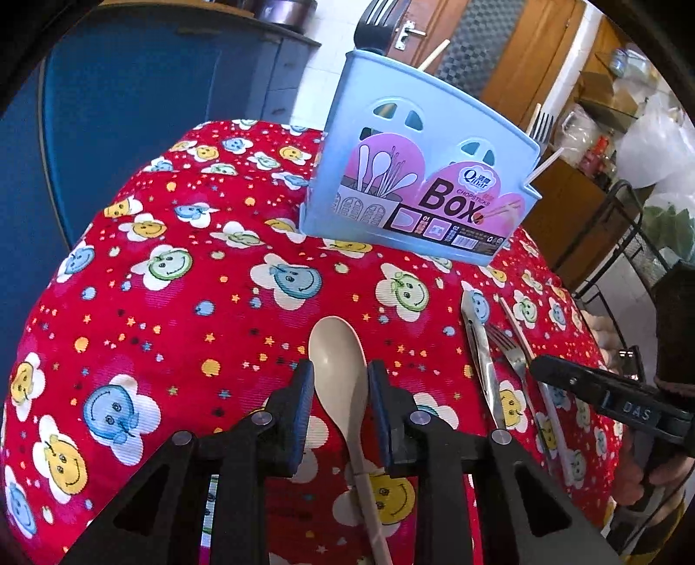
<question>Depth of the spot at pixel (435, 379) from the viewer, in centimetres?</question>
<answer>Looks like 14 centimetres.</answer>
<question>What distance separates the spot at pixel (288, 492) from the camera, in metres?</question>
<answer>Maybe 0.08 metres.</answer>
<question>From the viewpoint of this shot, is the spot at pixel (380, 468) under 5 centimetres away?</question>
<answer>No.</answer>
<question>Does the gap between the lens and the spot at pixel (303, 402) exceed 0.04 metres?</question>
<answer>Yes.</answer>
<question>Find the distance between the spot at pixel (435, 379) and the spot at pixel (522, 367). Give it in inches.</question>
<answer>Approximately 3 inches.</answer>
